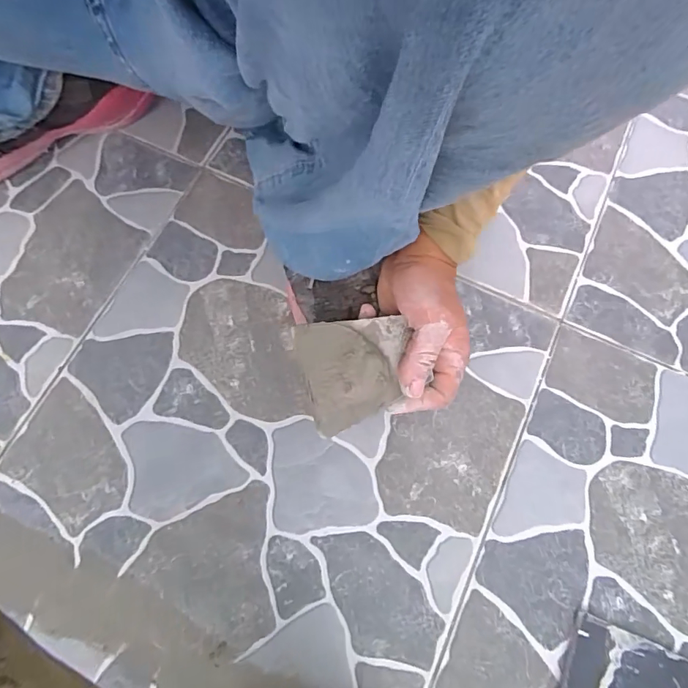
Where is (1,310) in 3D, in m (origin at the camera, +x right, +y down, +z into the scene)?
(-0.328, -0.032, 0.441)

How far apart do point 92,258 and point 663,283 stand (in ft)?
1.883

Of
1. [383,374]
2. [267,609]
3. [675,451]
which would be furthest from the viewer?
[675,451]

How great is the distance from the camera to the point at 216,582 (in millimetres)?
370

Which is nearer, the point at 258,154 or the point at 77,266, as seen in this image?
the point at 258,154

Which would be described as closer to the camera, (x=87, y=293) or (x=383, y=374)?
(x=383, y=374)

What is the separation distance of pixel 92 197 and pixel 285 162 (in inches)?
10.50

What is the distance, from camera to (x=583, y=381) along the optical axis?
16.84 inches

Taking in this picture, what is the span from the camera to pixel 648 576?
14.91 inches

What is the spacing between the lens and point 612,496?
39.9cm

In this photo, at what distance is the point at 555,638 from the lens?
363 mm

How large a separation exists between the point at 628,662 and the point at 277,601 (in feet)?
0.898

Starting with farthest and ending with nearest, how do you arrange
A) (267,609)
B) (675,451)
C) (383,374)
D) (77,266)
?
(77,266) → (675,451) → (267,609) → (383,374)

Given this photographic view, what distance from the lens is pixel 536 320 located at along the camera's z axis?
44.6cm

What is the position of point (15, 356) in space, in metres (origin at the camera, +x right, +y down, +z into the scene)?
(-0.304, 0.012, 0.427)

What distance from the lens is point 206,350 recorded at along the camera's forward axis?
1.411ft

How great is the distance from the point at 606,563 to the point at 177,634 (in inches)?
13.80

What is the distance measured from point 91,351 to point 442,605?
377 millimetres

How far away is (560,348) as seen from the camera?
43.9cm

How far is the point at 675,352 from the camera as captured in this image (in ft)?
1.444

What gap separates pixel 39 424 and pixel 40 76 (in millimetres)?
308

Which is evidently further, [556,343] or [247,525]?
[556,343]

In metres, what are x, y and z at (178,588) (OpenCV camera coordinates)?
(-0.133, 0.196, 0.369)
